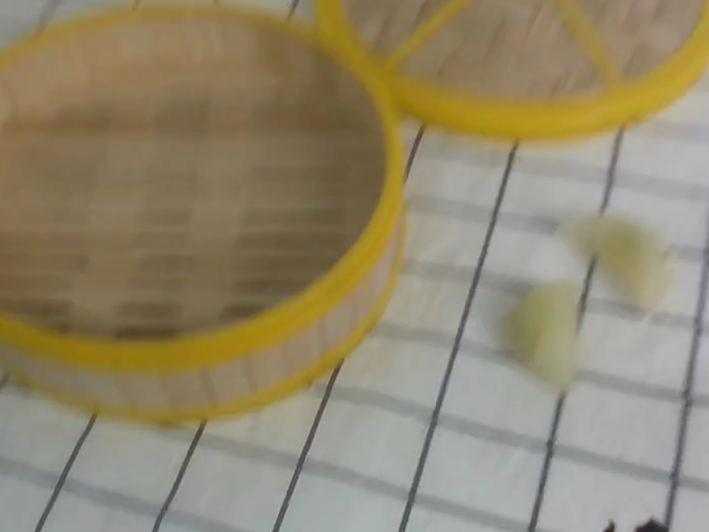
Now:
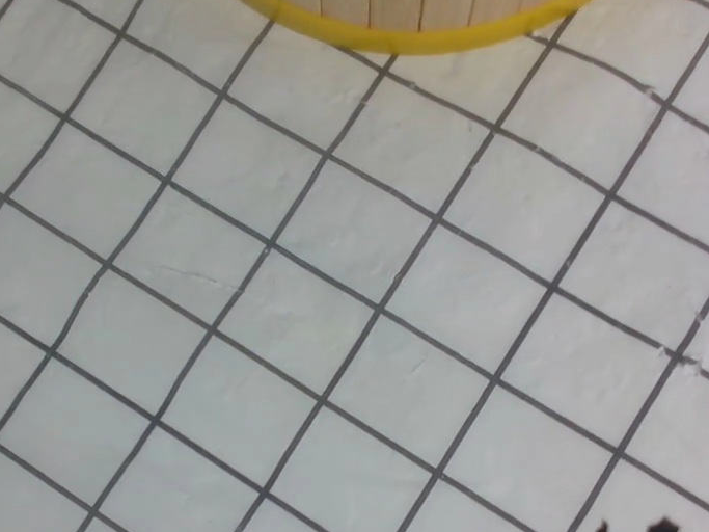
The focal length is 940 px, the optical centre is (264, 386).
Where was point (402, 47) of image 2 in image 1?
[207, 416]
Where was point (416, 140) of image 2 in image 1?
[238, 484]
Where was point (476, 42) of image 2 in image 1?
[270, 395]
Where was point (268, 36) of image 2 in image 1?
[91, 432]
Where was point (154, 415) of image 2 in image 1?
out of view
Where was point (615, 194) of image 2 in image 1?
[416, 493]
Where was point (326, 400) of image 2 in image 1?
out of view
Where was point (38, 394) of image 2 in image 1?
out of view
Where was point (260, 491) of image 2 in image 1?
out of view
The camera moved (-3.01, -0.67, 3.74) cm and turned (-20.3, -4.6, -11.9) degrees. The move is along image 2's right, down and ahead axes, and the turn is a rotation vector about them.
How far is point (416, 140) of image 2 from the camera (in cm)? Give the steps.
Match in image 1: (238, 484)
Lens distortion: small
With the camera's turn undone = (238, 484) rotated by (20.3, 4.6, 11.9) degrees = (329, 148)
Shift in x = 329 - 416 = -87 px
Pixels from centre = 329 - 264 = 65 px
Depth = (focal length * move right - pixels from centre * move ahead) / shift = (940 * (-3.01) - 65 * 3.74) / (-87) = (-2829.4 - 243.1) / (-87) = -3072.5 / (-87) = 35.3 cm
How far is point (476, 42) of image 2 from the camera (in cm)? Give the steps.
Match in image 1: (270, 395)
Lens distortion: small
With the camera's turn undone = (270, 395) rotated by (20.3, 4.6, 11.9) degrees = (383, 60)
Shift in x = 383 - 476 = -93 px
Pixels from centre = 383 - 264 = 119 px
Depth = (focal length * move right - pixels from centre * move ahead) / shift = (940 * (-3.01) - 119 * 3.74) / (-93) = (-2829.4 - 445.06) / (-93) = -3274.46 / (-93) = 35.2 cm
